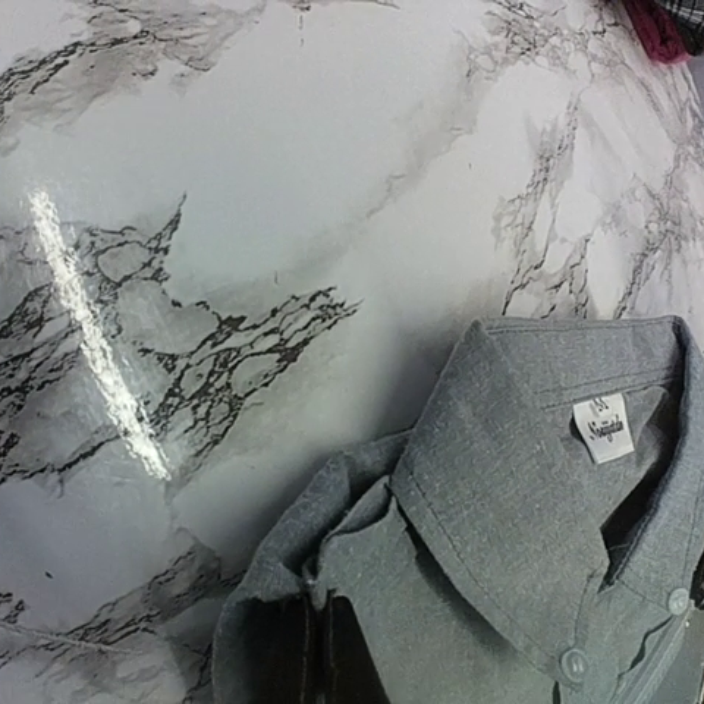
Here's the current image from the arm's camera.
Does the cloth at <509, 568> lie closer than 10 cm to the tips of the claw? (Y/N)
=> Y
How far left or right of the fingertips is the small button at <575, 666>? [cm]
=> 9 right
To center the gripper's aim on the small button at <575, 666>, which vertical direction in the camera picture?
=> down
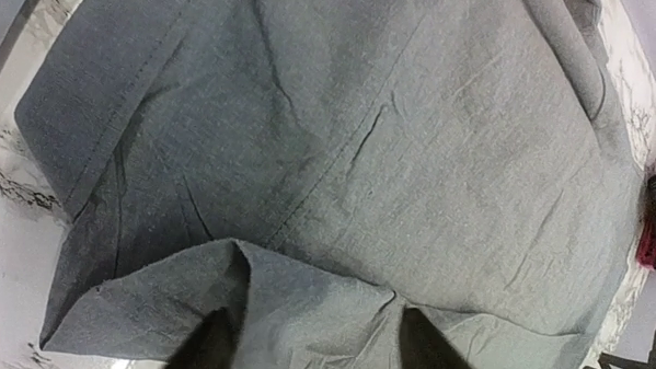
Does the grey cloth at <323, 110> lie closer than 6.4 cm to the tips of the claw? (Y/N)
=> N
